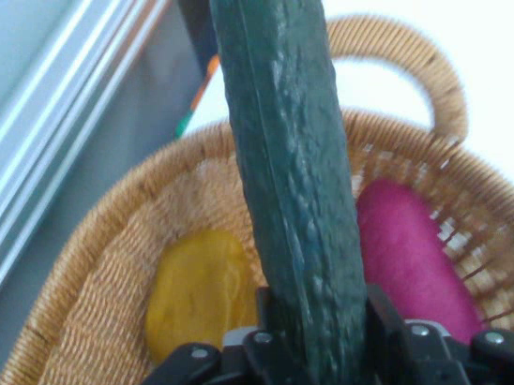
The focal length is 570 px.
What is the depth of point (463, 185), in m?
0.29
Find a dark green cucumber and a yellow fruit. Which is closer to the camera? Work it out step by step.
Dark green cucumber: at (272, 41), depth: about 15.0 cm
Yellow fruit: at (202, 299), depth: about 29.5 cm
Compare the depths: 15.0 < 29.5
Answer: dark green cucumber
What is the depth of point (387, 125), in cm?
30.2
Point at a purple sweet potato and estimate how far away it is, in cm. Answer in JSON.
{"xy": [406, 261], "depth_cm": 29.1}
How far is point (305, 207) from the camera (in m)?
0.15
